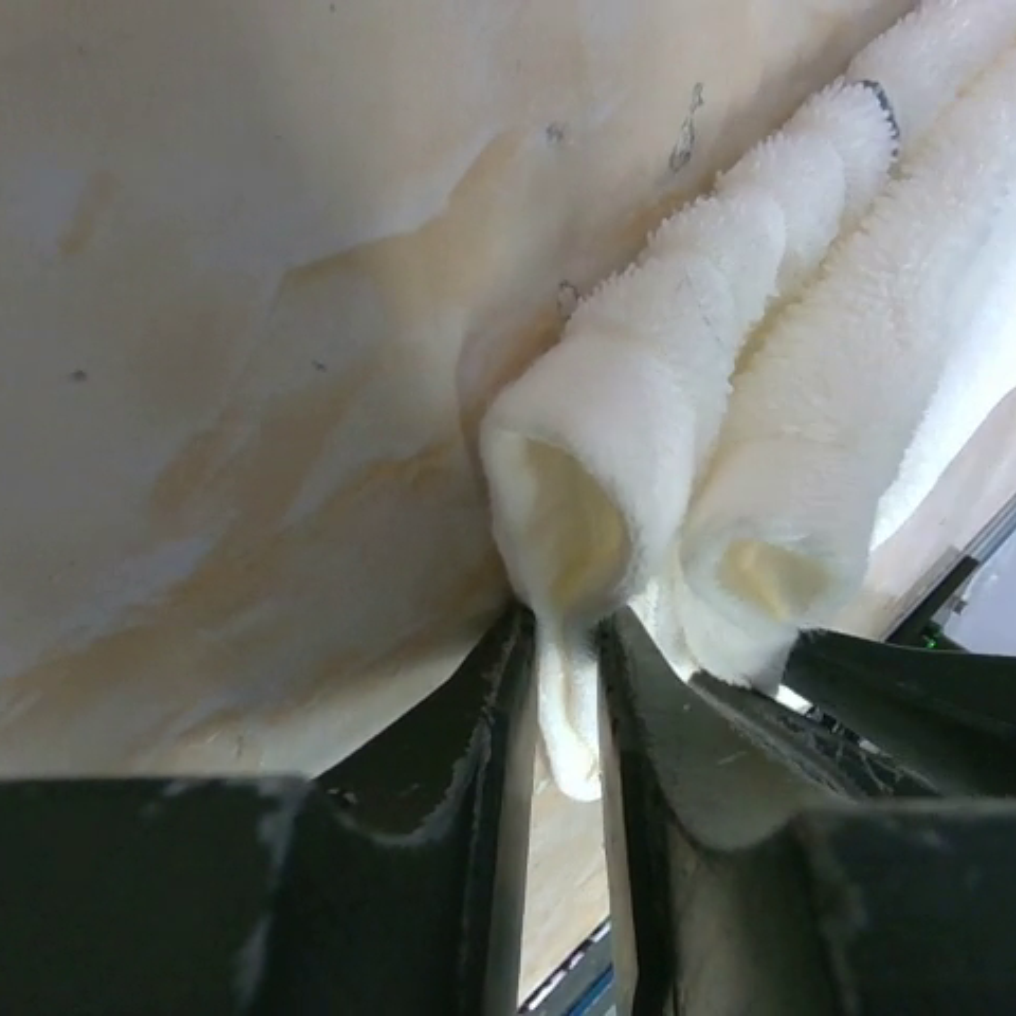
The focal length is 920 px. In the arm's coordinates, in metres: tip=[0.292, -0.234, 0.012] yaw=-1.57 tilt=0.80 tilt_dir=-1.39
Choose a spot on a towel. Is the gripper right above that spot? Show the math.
Towel: at (602, 428)
Spot straight below the gripper: (563, 626)
Offset right in the picture ≈ -0.005 m (as if seen from straight overhead; perspective puts the point's pixel right of the landing spot)
Offset up in the picture ≈ 0.049 m
Picture right, in the arm's axes = (cos(yaw), sin(yaw)) = (cos(-1.57), sin(-1.57)) = (0.001, -1.000)
Picture up, in the arm's axes = (-sin(yaw), cos(yaw)) = (1.000, 0.001)
Move = offset right × picture right + offset up × picture up = -0.005 × (0.001, -1.000) + 0.049 × (1.000, 0.001) = (0.049, 0.005) m
Target = tip + move = (0.292, -0.234) + (0.049, 0.005) = (0.341, -0.229) m
Distance to move = √(0.049² + 0.005²) = 0.049 m
Lined up (within 0.02 m)? 0.049 ≥ 0.02, so no
